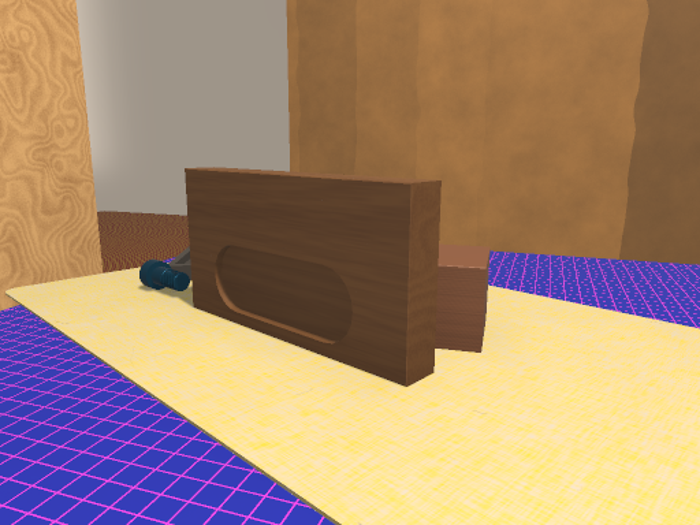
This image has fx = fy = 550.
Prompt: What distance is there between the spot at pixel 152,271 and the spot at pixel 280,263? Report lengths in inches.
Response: 6.7 in

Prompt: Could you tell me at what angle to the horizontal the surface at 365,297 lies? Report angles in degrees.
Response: 90°

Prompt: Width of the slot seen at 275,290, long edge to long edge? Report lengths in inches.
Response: 1.9 in

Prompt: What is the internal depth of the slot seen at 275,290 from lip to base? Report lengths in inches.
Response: 0.2 in

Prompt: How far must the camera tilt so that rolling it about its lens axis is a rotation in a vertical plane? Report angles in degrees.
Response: 13°

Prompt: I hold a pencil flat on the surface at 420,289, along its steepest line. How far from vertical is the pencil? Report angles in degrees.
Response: 0°

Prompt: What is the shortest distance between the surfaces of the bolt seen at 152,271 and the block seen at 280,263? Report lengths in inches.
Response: 1.3 in

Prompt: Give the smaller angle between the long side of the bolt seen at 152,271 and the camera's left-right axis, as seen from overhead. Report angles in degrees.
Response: 41°

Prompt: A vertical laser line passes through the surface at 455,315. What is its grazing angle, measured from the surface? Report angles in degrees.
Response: 0°

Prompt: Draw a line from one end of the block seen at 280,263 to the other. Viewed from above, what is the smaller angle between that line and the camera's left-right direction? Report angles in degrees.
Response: 43°

